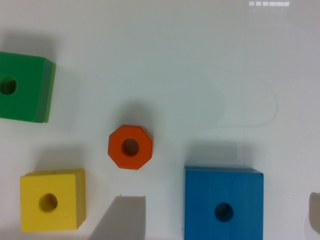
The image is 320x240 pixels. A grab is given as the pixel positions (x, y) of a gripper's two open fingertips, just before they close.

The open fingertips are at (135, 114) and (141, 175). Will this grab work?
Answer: Yes

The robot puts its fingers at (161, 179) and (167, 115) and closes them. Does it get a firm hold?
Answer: No

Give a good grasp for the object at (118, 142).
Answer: [[118, 115], [146, 175]]

